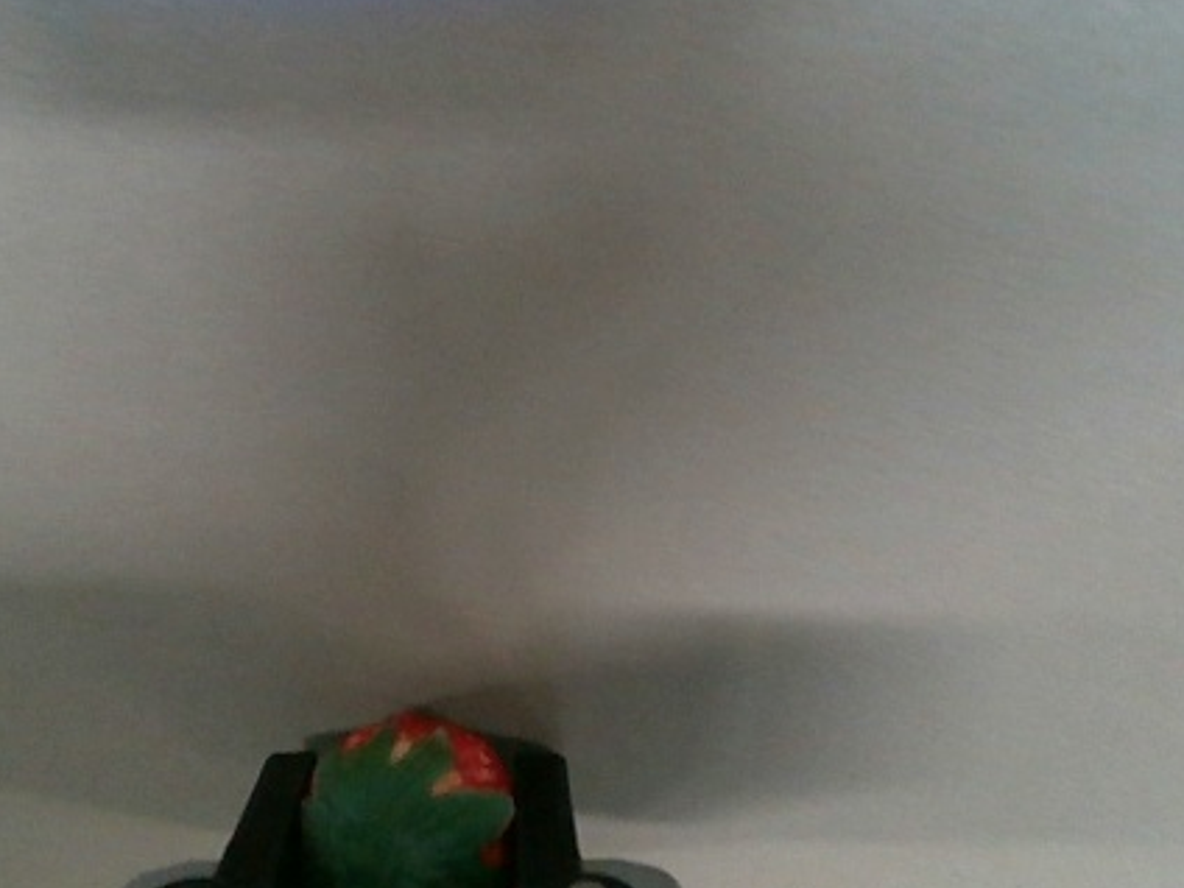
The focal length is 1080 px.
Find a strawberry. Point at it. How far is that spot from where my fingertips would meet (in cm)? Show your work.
Where the fingertips would meet: pixel (416, 811), depth ≈ 16.4 cm
Strawberry: pixel (409, 802), depth ≈ 13.7 cm
Forward = object depth - fingertip depth = 13.7 - 16.4 = -2.7 cm
Right of the fingertips ≈ 0.1 cm
Down from the fingertips ≈ -1.1 cm
Straight-line distance = √(forward² + right² + down²) = √((-2.7)² + 0.1² + (-1.1)²) = 2.9 cm
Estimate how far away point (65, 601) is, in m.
0.147
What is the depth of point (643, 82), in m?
0.111
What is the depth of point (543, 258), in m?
0.120
